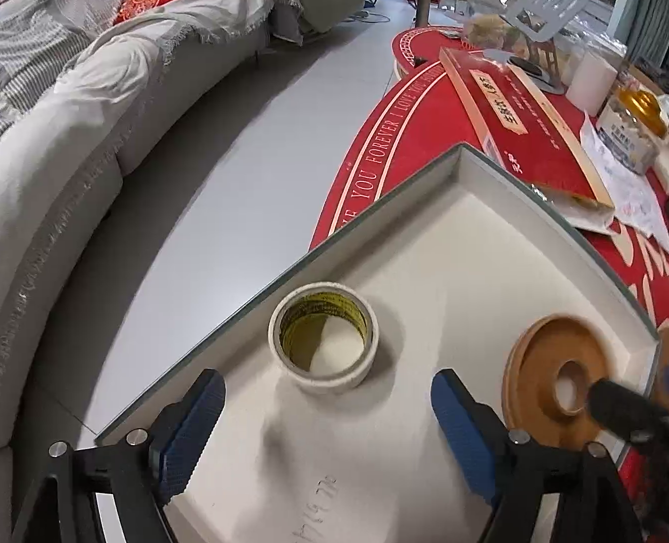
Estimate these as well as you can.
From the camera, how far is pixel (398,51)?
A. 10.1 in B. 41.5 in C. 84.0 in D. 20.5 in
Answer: D. 20.5 in
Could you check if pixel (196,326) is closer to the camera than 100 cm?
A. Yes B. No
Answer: A. Yes
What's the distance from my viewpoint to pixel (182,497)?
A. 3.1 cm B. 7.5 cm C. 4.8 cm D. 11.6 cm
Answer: D. 11.6 cm
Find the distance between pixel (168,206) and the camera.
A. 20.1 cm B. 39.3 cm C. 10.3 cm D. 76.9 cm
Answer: D. 76.9 cm
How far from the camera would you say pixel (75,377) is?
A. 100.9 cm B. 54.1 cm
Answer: B. 54.1 cm
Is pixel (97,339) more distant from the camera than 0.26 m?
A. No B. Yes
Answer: B. Yes
